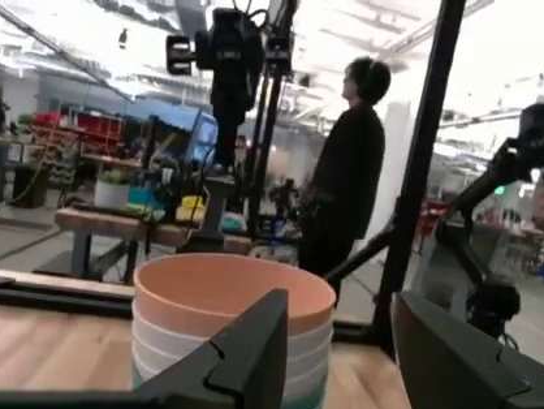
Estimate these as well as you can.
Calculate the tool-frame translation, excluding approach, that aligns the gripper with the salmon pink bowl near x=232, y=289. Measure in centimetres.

It's 8.1 cm left and 11.8 cm down.

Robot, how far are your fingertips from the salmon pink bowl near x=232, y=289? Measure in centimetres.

Close to 28.2 cm.

